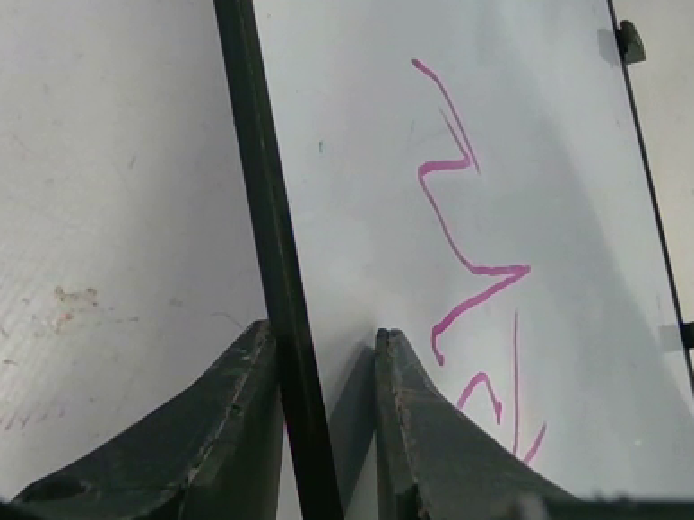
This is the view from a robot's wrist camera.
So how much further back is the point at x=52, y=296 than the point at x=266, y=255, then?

0.155 m

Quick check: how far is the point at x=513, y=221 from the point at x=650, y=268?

0.169 m

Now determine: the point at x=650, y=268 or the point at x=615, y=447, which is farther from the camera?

The point at x=650, y=268

